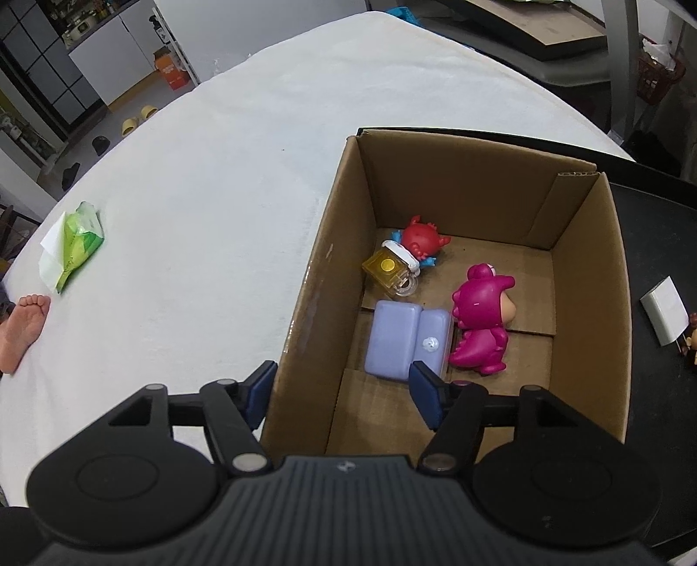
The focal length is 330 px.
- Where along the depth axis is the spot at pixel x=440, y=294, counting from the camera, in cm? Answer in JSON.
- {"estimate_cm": 20.5}
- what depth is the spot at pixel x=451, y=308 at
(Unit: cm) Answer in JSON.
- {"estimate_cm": 20.0}
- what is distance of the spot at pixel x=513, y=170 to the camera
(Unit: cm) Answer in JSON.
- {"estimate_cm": 15.1}
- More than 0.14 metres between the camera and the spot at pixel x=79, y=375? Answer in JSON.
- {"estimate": true}
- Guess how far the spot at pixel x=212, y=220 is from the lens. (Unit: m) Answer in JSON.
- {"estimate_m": 0.297}
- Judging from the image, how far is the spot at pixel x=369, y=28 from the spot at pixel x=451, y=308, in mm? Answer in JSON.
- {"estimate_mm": 505}
